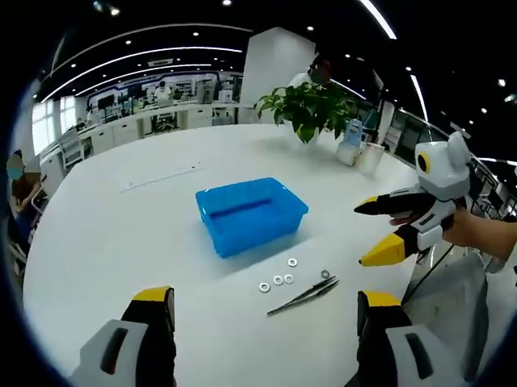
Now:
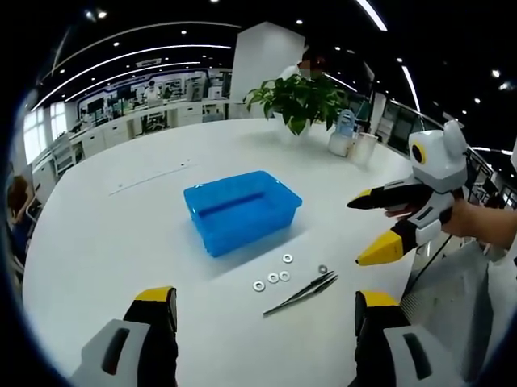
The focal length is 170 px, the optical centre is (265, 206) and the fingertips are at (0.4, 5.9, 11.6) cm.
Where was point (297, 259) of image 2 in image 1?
[301, 263]
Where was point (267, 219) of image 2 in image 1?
[274, 224]
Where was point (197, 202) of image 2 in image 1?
[208, 205]
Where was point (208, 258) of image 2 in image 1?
[216, 259]
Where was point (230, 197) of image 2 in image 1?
[239, 202]
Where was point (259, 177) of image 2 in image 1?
[268, 184]
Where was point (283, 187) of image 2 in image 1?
[290, 194]
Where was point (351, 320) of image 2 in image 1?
[353, 322]
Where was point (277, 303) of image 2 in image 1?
[281, 303]
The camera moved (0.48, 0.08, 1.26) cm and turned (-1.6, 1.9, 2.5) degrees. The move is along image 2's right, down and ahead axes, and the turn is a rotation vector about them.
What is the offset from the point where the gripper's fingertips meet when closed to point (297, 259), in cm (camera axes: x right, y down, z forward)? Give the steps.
In image 1: (301, 263)
Lens distortion: small
Without the rotation = (301, 263) rotated by (1.6, -1.9, -2.5) degrees = (297, 256)
Disparity in y = 256 - 259 = -3 px, too small to triangulate
Depth ≈ 25.1 cm
Right of the camera ≈ 5.0 cm
Down from the camera ≈ 8.2 cm
Offset = (right, down, depth) - fingertips = (5.0, 8.2, 25.1) - (0.4, 5.9, 11.6) = (4.6, 2.3, 13.5) cm
Would the fingertips close on that exact spot? no
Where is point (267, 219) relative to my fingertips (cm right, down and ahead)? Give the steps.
In image 1: (274, 224)
Lens distortion: small
Without the rotation = (274, 224) rotated by (1.6, -1.9, -2.5) degrees = (269, 219)
Disparity in x = 269 - 267 = 2 px, too small to triangulate
Depth ≈ 25.6 cm
Right of the camera = (x - centre x) · depth / focal length = (267 - 265) · 25.6 / 170 = 0.3 cm
Down from the camera = (y - centre y) · depth / focal length = (219 - 206) · 25.6 / 170 = 2.0 cm
Offset = (right, down, depth) - fingertips = (0.3, 2.0, 25.6) - (0.4, 5.9, 11.6) = (-0.1, -3.9, 14.0) cm
Would the fingertips close on that exact spot? no
